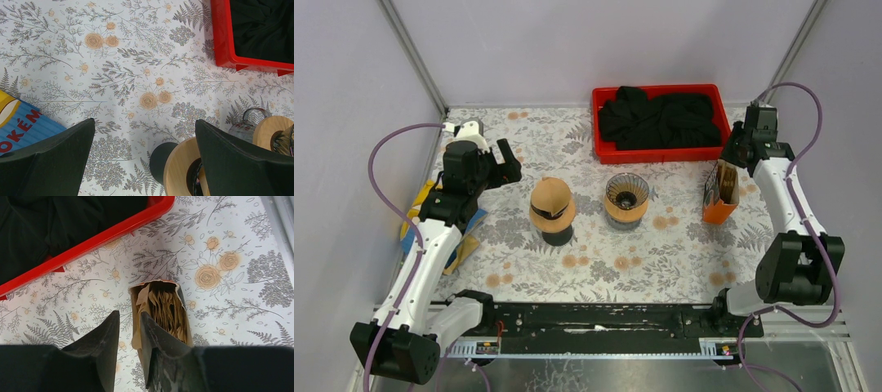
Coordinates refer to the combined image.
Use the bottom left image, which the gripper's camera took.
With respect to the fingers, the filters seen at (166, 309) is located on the right.
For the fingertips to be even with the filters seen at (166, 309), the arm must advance 0.03 m.
